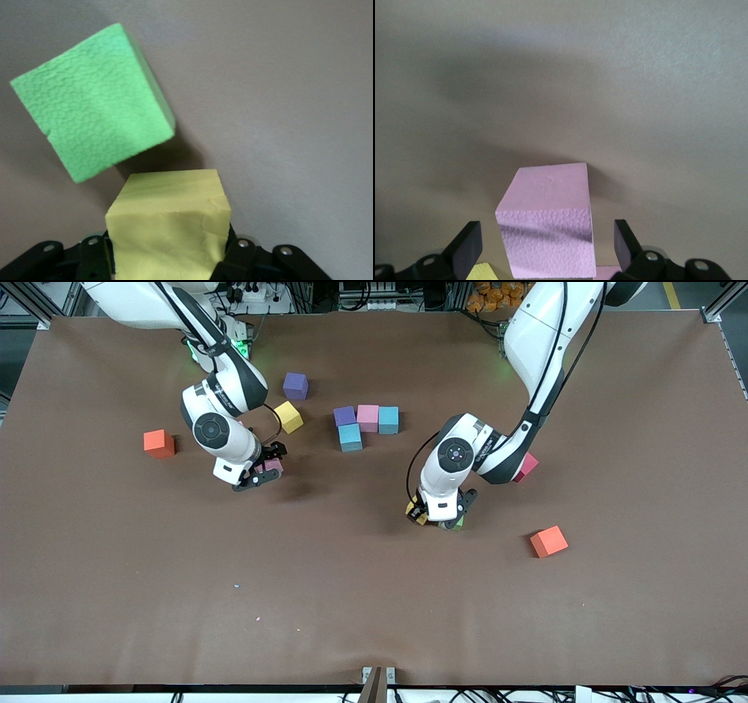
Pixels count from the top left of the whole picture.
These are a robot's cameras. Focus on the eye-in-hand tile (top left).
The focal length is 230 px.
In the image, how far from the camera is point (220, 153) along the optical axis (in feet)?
0.592

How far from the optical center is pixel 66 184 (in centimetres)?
18.1

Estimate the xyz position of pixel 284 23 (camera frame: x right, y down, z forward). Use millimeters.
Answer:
(69, -85, 161)

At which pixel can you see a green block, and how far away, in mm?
[93, 125], 112 mm

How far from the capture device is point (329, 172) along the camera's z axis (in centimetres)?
18.9

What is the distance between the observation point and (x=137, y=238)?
0.114 m

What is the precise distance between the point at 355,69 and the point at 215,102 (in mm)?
109

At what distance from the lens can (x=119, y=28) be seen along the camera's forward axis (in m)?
0.103

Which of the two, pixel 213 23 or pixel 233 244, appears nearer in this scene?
pixel 233 244

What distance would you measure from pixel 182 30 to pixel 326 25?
0.344ft

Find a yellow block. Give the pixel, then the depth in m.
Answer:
(166, 228), 0.113 m

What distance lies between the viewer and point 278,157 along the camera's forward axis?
18.4 centimetres

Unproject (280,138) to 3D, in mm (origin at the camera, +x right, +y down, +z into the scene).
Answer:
(74, -3, 180)

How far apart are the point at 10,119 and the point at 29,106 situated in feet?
0.268

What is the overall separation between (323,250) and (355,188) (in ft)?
0.210

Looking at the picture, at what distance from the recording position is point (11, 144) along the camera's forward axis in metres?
0.172

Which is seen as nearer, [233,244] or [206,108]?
[233,244]

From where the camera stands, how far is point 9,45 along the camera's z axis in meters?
0.156
